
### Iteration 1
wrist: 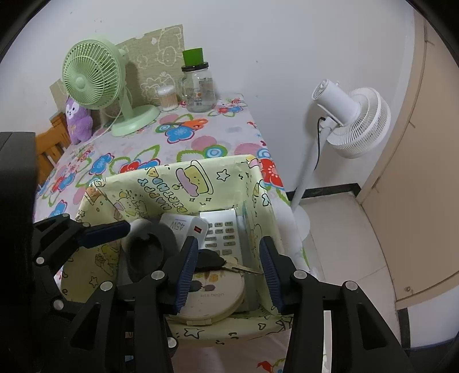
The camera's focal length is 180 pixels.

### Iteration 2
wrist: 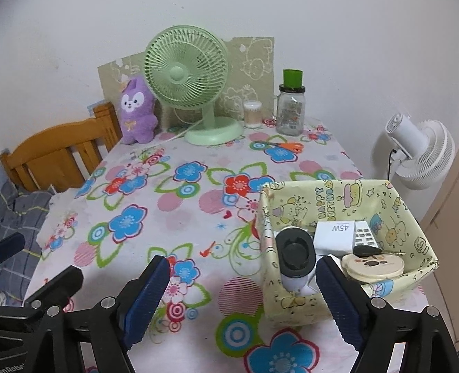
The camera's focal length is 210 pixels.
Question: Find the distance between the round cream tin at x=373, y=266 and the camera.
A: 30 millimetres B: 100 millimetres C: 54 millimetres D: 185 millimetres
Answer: D

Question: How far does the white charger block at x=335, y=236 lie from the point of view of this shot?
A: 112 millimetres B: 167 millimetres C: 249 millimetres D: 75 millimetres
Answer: C

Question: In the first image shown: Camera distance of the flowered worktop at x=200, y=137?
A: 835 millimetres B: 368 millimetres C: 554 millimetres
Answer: B

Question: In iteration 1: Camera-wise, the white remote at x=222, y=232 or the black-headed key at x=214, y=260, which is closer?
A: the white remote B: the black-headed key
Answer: B

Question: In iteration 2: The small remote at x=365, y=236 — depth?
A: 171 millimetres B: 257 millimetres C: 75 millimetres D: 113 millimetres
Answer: B

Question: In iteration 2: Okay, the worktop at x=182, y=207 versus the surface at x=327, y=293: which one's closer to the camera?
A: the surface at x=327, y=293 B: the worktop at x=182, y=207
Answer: A

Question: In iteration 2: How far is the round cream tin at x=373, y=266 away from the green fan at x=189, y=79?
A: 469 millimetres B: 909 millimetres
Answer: A

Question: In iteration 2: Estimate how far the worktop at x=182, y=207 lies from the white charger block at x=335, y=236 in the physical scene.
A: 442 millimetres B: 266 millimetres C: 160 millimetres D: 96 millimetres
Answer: B

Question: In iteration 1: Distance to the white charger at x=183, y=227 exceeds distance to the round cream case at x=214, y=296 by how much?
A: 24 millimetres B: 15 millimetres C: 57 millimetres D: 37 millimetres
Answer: C

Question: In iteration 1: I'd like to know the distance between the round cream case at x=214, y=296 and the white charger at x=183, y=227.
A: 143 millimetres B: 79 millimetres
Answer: B

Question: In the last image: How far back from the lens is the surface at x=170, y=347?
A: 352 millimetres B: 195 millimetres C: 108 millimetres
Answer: B

